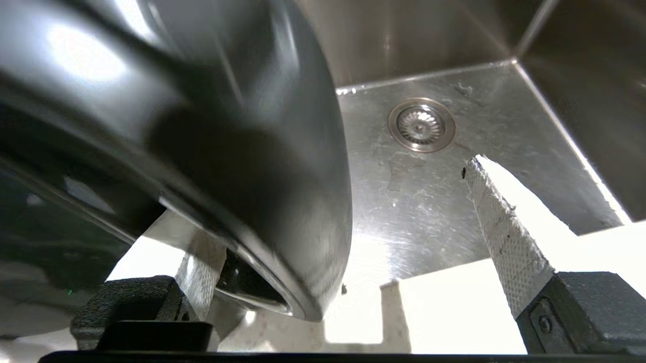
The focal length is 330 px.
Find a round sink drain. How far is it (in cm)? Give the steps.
Position in the image: (420, 120)
Edge pixels: (388, 125), (454, 125)
Size in the image = 454 - 388 = 66 px
Physical size ≈ 11.7 cm
Depth = focal length · physical size / size in the image = 330 · 11.7 / 66 = 58.5 cm
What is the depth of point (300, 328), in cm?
22.6
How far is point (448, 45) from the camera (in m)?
0.582
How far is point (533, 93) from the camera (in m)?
0.607
